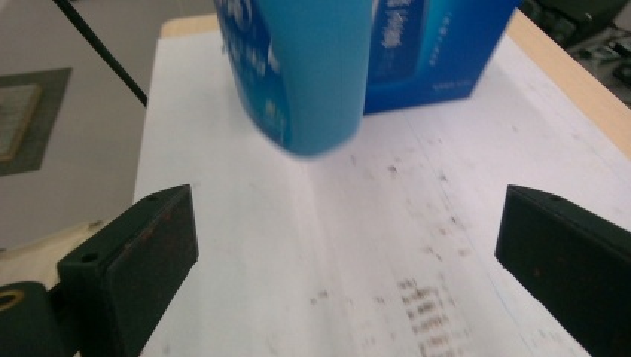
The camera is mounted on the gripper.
(1) Compute the depth of the surface at (x=518, y=177) in camera coordinates. Measure in centimetres.
Solution: 32cm
(2) how far apart the surface at (x=369, y=201) and the surface at (x=155, y=72)
Measure in centimetres.
Solution: 33cm
(3) Quick one: depth of the surface at (x=155, y=72) in centimetres?
Solution: 43cm
(4) Out of the surface at (x=558, y=149) and the surface at (x=613, y=100), which is closer in?
Solution: the surface at (x=558, y=149)
